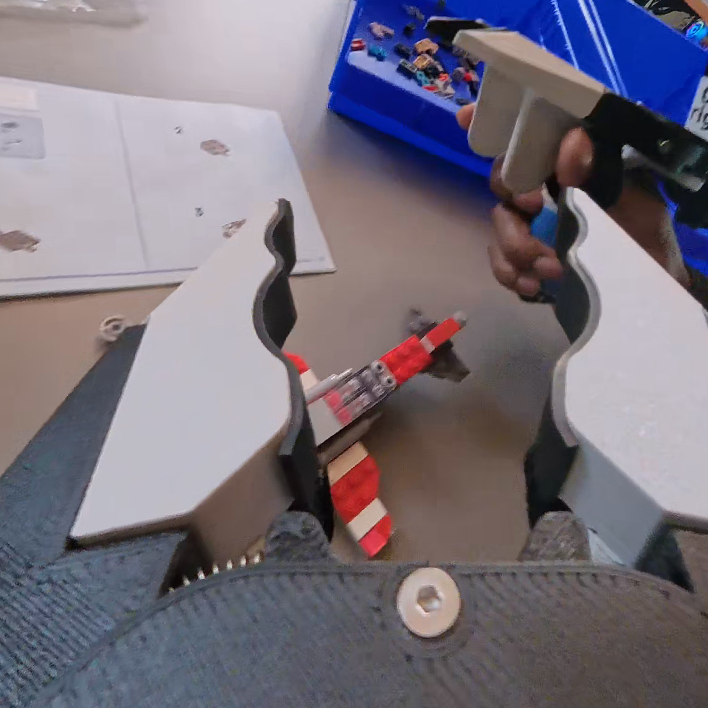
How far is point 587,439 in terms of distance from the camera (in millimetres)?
70

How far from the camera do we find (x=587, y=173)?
20.5cm

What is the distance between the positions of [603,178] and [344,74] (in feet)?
0.617

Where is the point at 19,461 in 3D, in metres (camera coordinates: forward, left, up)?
(0.079, 0.043, -0.012)

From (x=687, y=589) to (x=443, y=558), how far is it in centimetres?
20.5

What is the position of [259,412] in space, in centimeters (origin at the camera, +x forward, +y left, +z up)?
(8.0, 1.3, -0.7)

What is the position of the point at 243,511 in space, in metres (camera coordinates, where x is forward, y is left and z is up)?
(0.074, 0.013, -0.019)

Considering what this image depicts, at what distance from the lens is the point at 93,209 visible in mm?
255

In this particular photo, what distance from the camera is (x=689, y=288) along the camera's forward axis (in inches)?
9.58

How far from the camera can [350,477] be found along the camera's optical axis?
0.242m

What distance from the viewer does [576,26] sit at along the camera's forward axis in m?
0.406

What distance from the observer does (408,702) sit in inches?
1.99

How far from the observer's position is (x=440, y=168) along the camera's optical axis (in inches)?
14.92

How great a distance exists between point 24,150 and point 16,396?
12.1 cm

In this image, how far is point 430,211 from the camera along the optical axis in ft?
1.149
